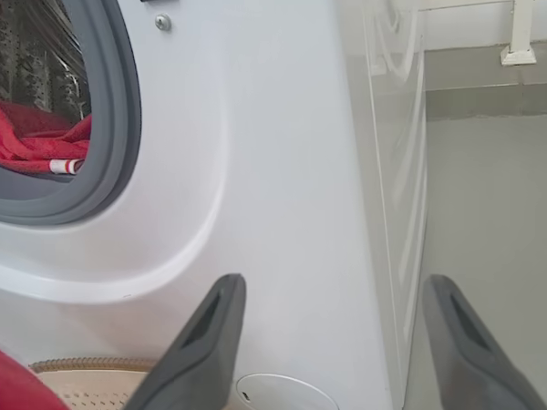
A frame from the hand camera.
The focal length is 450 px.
I'm checking: the spot at pixel 349,233 further than 40 cm from the camera? Return a boolean.
False
From the camera's viewpoint, is the spot at pixel 9,73 closer in than the spot at pixel 333,42? Return a boolean.
False
What's the depth to the spot at pixel 403,43 in cm?
36.4
Does the spot at pixel 312,51 or the spot at pixel 311,281 sit farther from the camera?
spot at pixel 311,281
